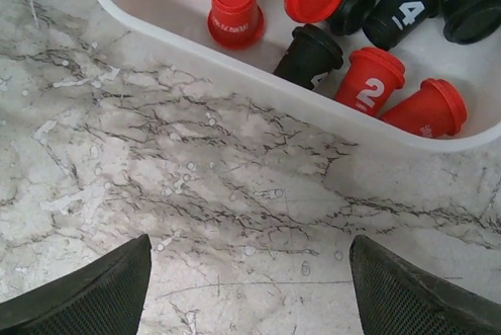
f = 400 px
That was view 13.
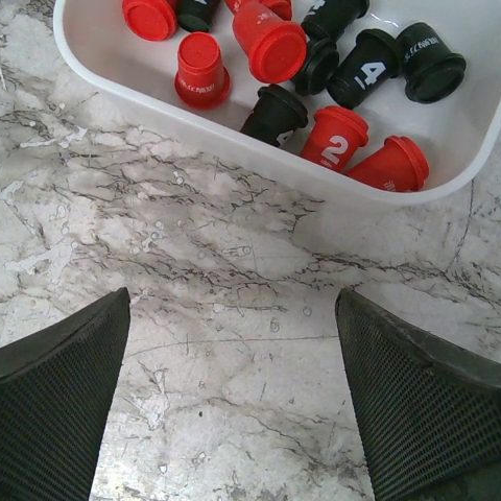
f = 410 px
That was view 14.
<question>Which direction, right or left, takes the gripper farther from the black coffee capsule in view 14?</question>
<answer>left</answer>
